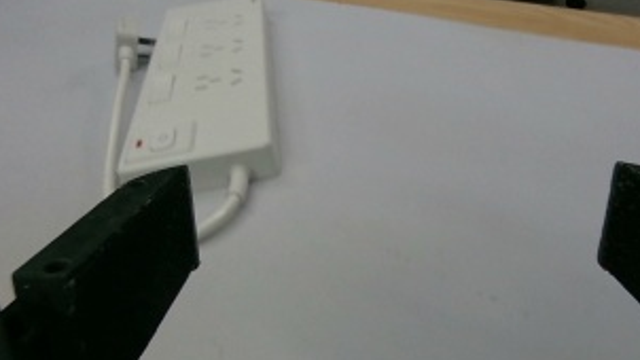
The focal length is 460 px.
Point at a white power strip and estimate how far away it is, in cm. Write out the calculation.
Location: (204, 123)
Edges: (139, 101), (270, 87)
Size in the image = √((270 − 139)² + (101 − 87)²) = 132 px
Actual size ≈ 8.5 cm
Distance = focal length × actual size ÷ size in the image = 460 × 8.5 ÷ 132 = 29.6 cm
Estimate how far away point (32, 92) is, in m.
0.368
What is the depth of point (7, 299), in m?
0.219
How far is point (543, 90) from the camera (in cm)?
30.7
